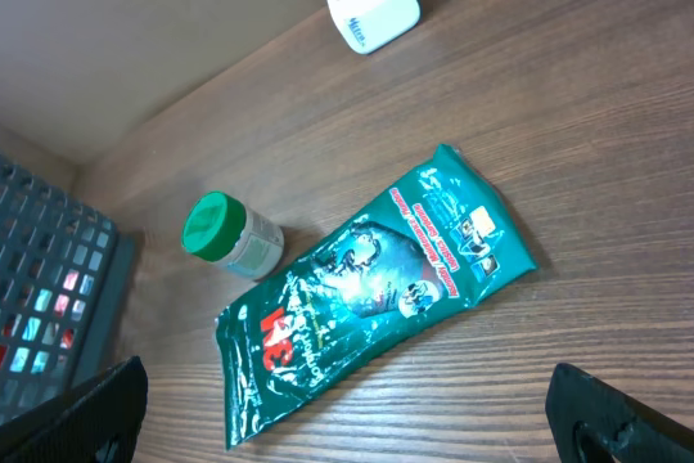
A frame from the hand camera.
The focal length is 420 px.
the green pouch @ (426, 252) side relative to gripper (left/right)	right
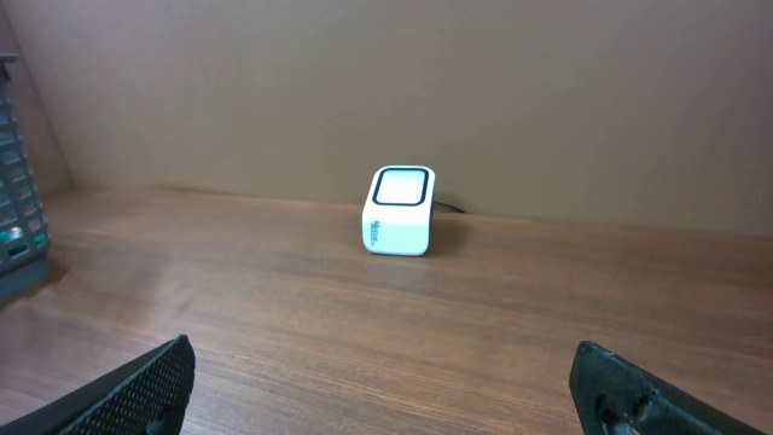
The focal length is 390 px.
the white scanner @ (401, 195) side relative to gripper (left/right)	right
